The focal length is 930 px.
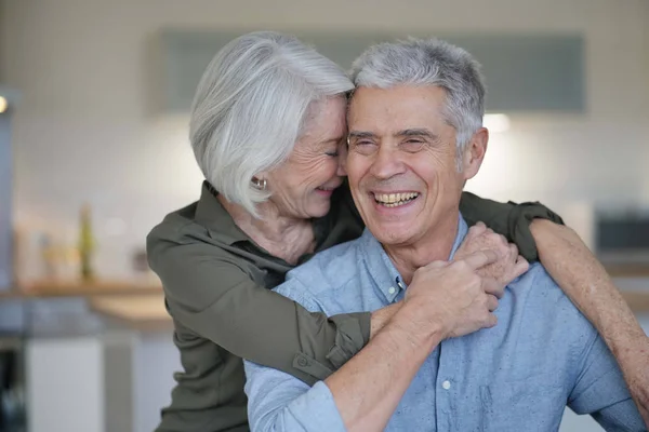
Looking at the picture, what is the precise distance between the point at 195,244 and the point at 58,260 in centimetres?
429

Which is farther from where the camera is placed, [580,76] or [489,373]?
[580,76]

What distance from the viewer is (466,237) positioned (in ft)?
5.83

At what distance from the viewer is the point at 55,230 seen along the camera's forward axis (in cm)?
602

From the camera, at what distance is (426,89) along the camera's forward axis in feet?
5.41

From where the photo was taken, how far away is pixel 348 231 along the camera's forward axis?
6.51 ft

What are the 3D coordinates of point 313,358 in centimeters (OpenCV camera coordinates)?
(-2, 24, 156)

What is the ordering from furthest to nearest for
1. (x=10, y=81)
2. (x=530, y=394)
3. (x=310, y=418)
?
(x=10, y=81), (x=530, y=394), (x=310, y=418)

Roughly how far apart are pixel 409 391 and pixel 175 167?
4634 millimetres

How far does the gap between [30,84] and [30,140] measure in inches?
14.0

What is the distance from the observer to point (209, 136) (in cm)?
186

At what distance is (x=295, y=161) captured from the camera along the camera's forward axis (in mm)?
1830

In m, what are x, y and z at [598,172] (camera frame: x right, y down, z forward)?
(1.93, -0.31, 6.56)

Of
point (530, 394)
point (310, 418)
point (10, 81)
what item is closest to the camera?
point (310, 418)

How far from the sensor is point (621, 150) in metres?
6.57

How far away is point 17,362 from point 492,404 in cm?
390

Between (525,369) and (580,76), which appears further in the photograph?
(580,76)

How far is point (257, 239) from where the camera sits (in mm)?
1932

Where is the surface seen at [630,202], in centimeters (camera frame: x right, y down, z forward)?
(216, -10, 658)

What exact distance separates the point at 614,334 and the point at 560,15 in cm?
521

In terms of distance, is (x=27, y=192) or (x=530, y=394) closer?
(x=530, y=394)

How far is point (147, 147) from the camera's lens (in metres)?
6.05

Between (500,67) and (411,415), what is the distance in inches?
181
